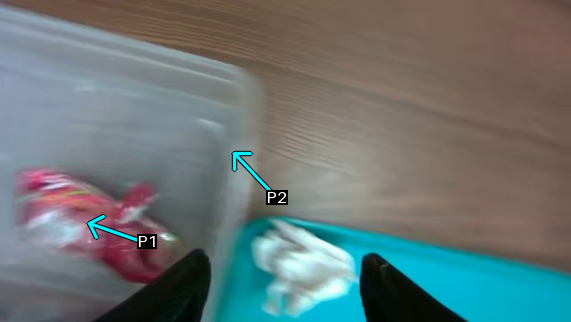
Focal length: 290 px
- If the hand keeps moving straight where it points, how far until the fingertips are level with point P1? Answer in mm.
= 124
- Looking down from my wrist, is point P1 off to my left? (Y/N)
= Y
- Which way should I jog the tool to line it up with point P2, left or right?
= left
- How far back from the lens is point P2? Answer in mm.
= 280
